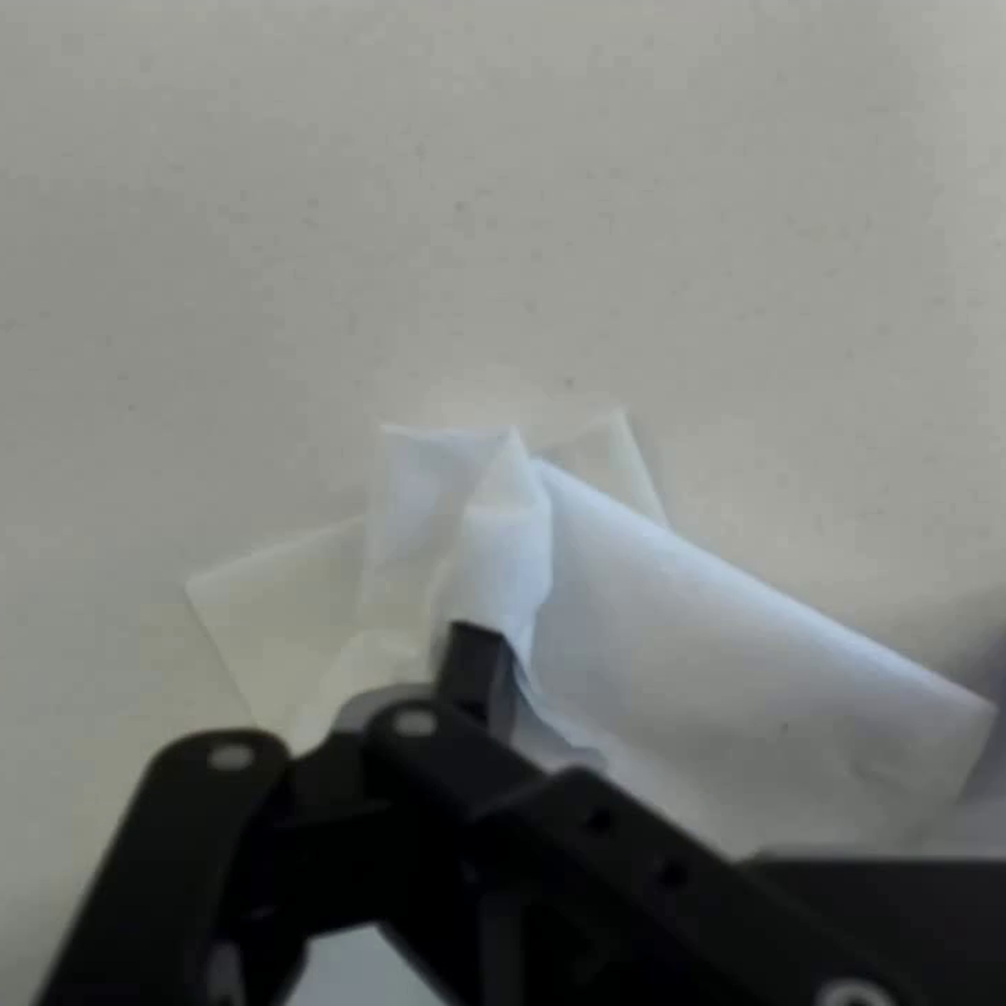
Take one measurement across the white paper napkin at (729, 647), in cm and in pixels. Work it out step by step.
Real size ≈ 12.2 cm
Opposite edges: (290, 542), (992, 710)
Apparent size = √((992 − 290)² + (710 − 542)²) = 722 px
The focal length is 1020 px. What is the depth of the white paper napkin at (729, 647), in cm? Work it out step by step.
Distance = focal length × real size ÷ apparent size = 1020 × 12.2 ÷ 722 = 17.2 cm
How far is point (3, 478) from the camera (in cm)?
17.5
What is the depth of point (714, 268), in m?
0.158
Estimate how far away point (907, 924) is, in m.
0.087
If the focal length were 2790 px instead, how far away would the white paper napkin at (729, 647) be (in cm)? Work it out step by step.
Distance = focal length × real size ÷ apparent size = 2790 × 12.2 ÷ 722 = 47.1 cm
